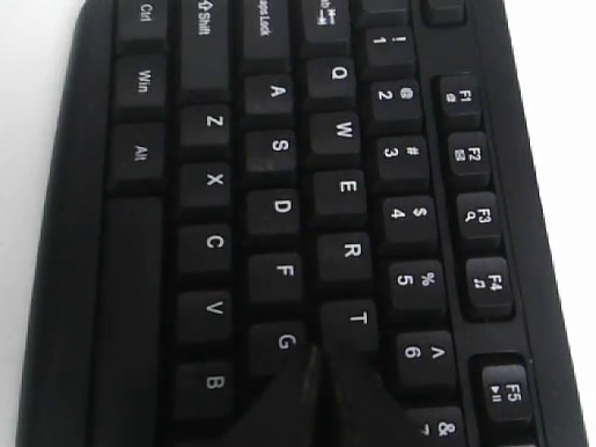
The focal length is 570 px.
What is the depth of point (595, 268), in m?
0.18
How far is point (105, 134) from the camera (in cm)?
17.3
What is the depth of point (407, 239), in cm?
15.7
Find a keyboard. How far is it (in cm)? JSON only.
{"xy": [285, 176], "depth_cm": 16.5}
